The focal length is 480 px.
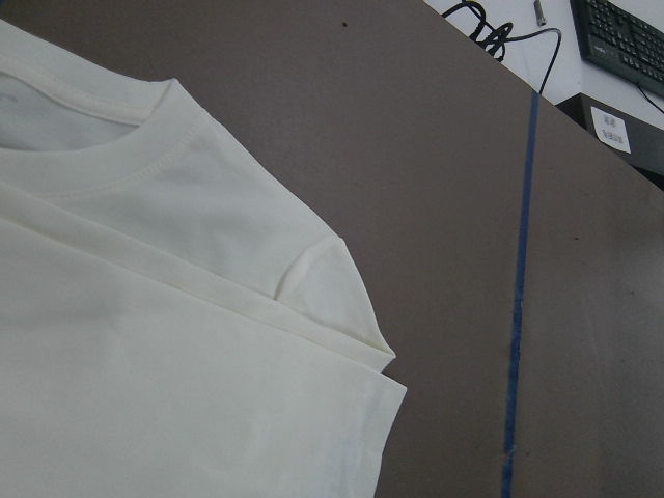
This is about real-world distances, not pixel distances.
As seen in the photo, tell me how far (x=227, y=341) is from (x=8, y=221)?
12.1 cm

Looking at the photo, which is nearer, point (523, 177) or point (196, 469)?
point (196, 469)

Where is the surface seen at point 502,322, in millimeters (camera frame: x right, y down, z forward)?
(137, 57, 389)

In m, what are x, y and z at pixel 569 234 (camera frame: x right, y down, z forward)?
(0.228, -0.016, 0.466)

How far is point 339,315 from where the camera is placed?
31.0cm

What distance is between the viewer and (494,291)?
39.2 centimetres

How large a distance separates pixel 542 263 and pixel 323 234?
0.745 feet

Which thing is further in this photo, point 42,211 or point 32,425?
point 42,211

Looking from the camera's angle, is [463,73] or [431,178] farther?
[463,73]

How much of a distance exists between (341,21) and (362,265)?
0.623 feet

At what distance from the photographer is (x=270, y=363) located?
0.908ft

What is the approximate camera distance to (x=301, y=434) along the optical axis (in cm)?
27.5

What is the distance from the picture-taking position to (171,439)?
23.9cm

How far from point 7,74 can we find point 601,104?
2.165 ft

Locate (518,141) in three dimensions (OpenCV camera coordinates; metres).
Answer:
(0.175, -0.104, 0.455)

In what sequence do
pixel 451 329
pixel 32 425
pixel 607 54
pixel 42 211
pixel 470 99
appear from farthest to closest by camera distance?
pixel 607 54 → pixel 470 99 → pixel 451 329 → pixel 42 211 → pixel 32 425

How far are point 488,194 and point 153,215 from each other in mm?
279

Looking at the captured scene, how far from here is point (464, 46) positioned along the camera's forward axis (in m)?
0.444

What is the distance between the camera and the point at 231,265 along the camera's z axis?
0.279m

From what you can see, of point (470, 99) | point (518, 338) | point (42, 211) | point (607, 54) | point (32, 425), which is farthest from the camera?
point (607, 54)

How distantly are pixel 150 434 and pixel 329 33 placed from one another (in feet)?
0.963

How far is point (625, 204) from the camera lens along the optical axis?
53.8 cm

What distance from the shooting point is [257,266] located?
0.944 ft
